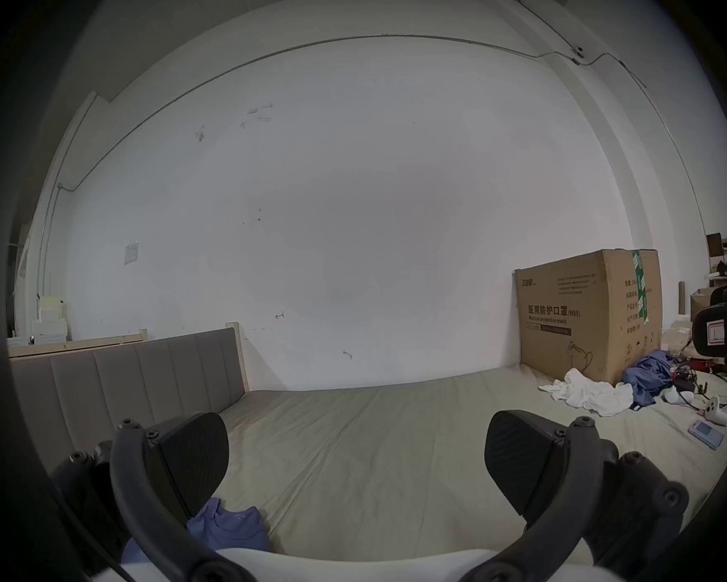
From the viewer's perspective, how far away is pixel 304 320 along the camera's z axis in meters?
1.150

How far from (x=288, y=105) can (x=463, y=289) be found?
1.618 m

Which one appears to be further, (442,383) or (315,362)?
(315,362)

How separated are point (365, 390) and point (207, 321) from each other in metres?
0.989

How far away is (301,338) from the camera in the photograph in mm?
1146

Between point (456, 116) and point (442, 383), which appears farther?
point (456, 116)

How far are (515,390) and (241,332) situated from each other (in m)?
1.350

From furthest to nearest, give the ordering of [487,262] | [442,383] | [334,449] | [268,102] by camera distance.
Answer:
[268,102]
[487,262]
[442,383]
[334,449]

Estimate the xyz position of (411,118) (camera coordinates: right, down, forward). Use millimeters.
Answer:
(297, -1057, 1169)

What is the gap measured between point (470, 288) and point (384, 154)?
2.823 ft

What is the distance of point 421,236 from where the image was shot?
1135mm

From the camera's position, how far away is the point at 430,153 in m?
1.151

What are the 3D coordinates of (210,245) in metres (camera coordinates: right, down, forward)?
(-0.921, -0.282, 1.206)

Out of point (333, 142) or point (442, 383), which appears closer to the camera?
point (442, 383)

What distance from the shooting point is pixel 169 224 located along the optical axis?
123.7cm

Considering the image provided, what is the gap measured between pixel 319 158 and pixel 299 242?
51.7 cm

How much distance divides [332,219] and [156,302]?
1357 mm

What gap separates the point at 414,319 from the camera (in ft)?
3.663

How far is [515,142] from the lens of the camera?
1.112 meters

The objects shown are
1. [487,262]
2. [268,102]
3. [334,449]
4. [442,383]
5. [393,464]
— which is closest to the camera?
[393,464]

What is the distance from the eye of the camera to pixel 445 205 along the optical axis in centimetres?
113.3

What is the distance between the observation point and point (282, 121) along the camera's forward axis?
1222 mm

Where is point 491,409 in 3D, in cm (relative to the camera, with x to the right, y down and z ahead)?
(44.0, 39.8, 65.7)
